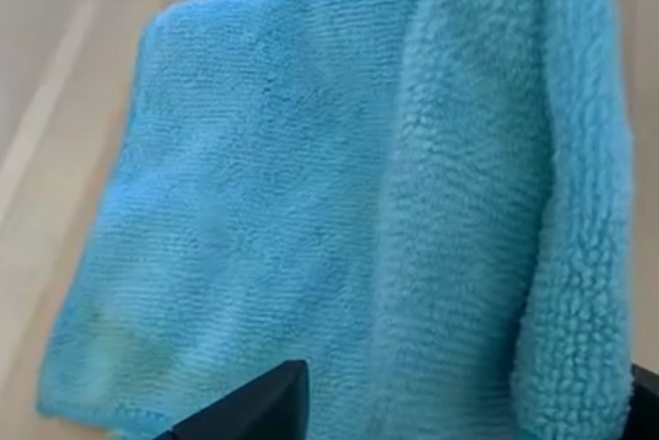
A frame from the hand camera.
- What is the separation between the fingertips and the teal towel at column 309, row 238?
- 85 millimeters
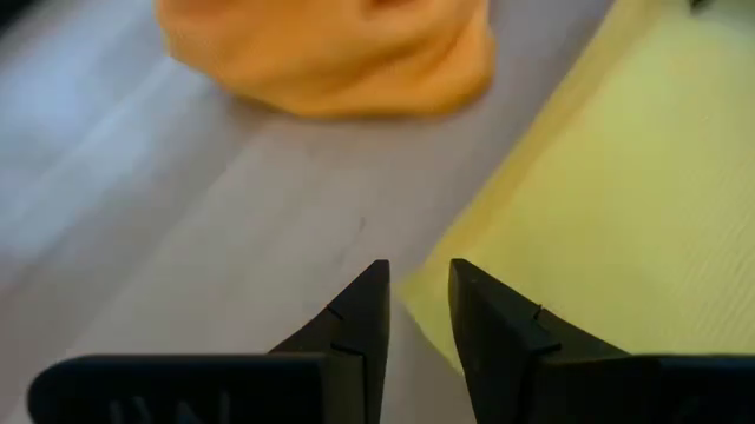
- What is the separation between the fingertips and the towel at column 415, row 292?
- 29 millimeters
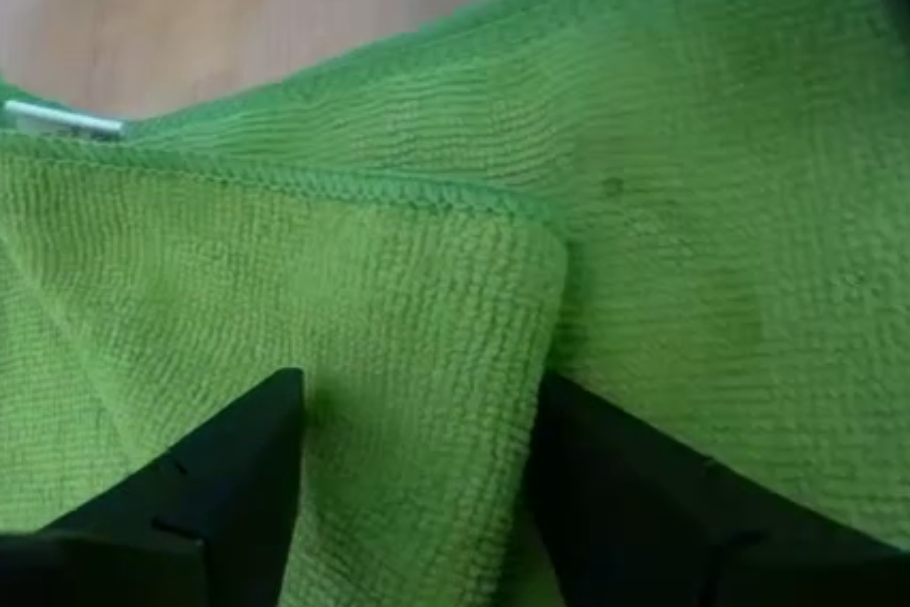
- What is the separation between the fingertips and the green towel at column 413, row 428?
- 9 millimeters
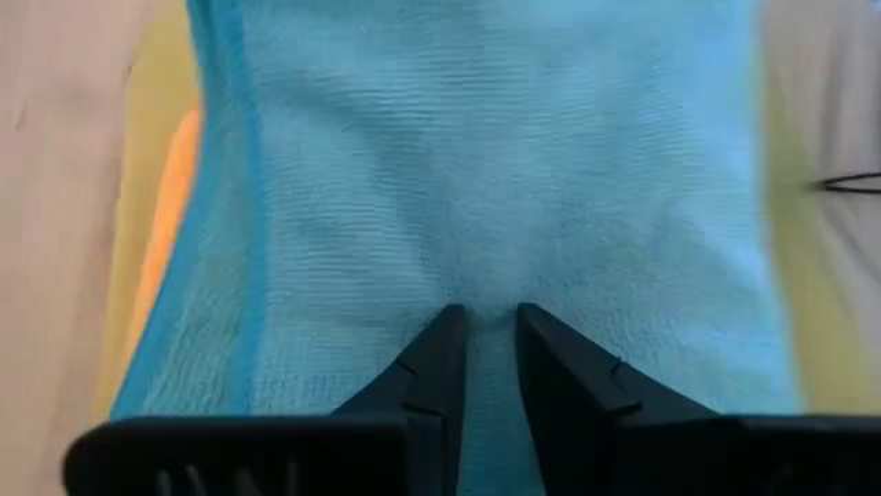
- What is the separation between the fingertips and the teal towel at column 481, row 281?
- 12 millimeters
